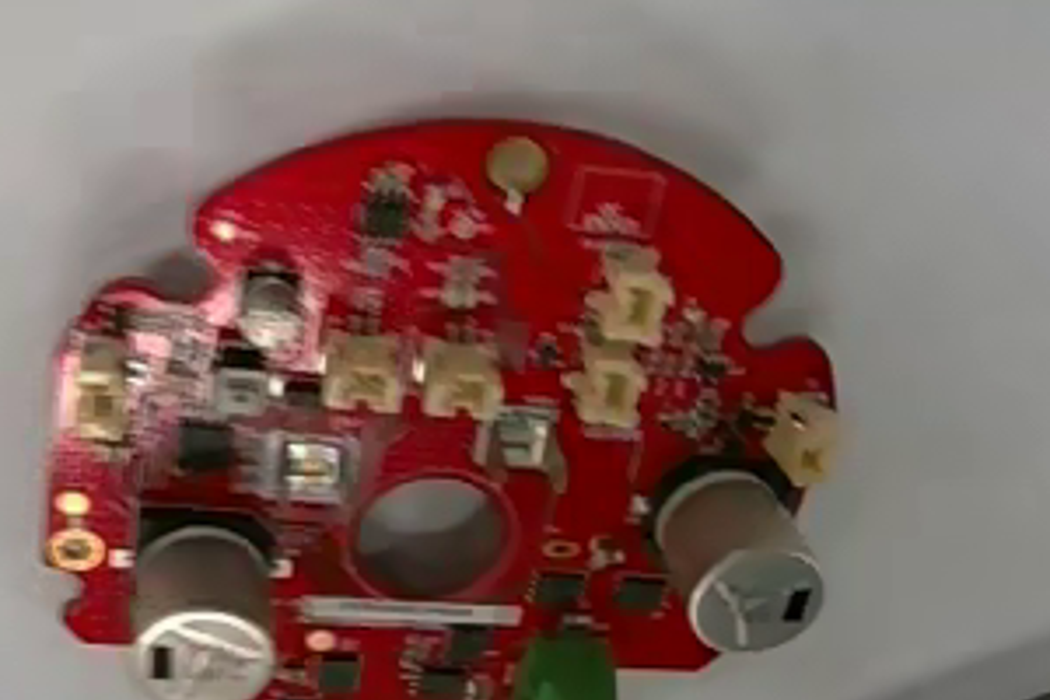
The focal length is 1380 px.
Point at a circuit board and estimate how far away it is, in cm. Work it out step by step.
Pixel: (537, 351)
Opposite edges: (54, 435), (831, 435)
Size in pixels = 831 - 54 = 777 px
Actual size ≈ 8.8 cm
Depth = focal length · actual size / size in pixels = 1380 · 8.8 / 777 = 15.6 cm
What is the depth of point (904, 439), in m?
0.179
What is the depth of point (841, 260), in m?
0.169
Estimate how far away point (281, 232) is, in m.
0.145
